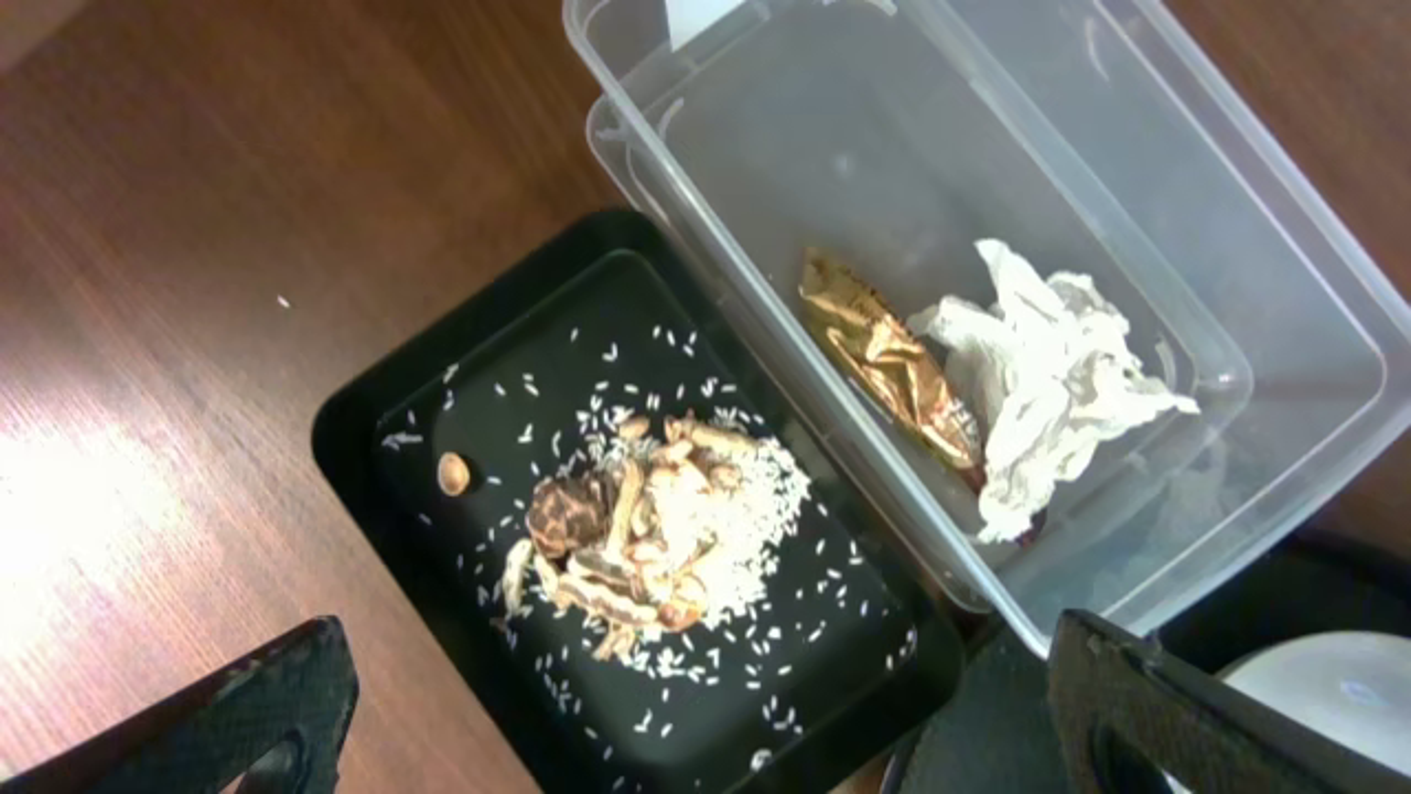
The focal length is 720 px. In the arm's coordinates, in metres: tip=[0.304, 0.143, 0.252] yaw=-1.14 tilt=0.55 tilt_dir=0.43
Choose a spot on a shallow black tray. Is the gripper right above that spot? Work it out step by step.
Shallow black tray: pixel (406, 431)
Where the gripper would land: (704, 519)
Gap right in the image ≈ -0.149 m
Gap up in the image ≈ 0.041 m
Image right, in the arm's axes = (cos(yaw), sin(yaw)) = (cos(-1.14), sin(-1.14)) = (0.418, -0.909)
Image up, in the arm's axes = (-sin(yaw), cos(yaw)) = (0.909, 0.418)
Move = gap right * image right + gap up * image up = -0.149 * (0.418, -0.909) + 0.041 * (0.909, 0.418) = (-0.025, 0.153) m
Target = tip + move = (0.304, 0.143) + (-0.025, 0.153) = (0.279, 0.296) m
Length of the move = sqrt((-0.025)^2 + 0.153^2) = 0.155 m
Lined up (within 0.02 m)? 0.155 >= 0.02, so no
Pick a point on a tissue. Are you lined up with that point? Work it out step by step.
Tissue: pixel (1059, 376)
Where the gripper would land: (704, 519)
Gap right in the image ≈ 0.156 m
Gap up in the image ≈ 0.066 m
Image right, in the arm's axes = (cos(yaw), sin(yaw)) = (cos(-1.14), sin(-1.14)) = (0.418, -0.909)
Image up, in the arm's axes = (-sin(yaw), cos(yaw)) = (0.909, 0.418)
Move = gap right * image right + gap up * image up = 0.156 * (0.418, -0.909) + 0.066 * (0.909, 0.418) = (0.125, -0.114) m
Target = tip + move = (0.304, 0.143) + (0.125, -0.114) = (0.429, 0.029) m
Length of the move = sqrt(0.125^2 + (-0.114)^2) = 0.169 m
Lined up (within 0.02 m)? 0.169 >= 0.02, so no
